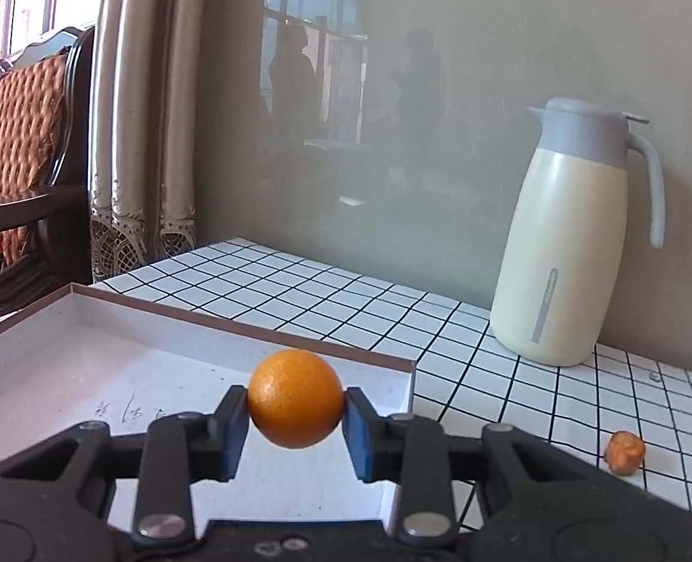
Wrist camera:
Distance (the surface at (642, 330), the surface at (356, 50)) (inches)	22
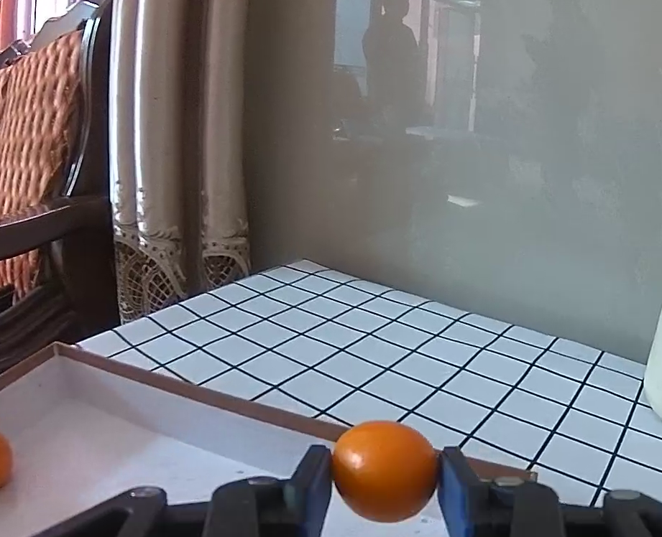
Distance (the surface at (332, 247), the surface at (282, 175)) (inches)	5
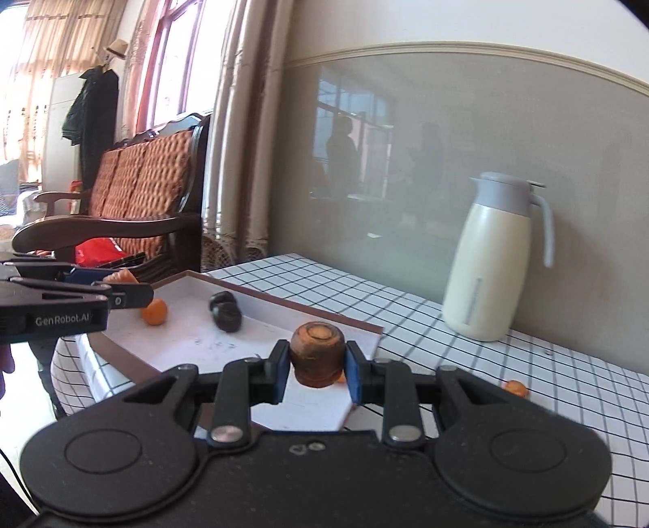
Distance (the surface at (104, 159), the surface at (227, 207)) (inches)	65
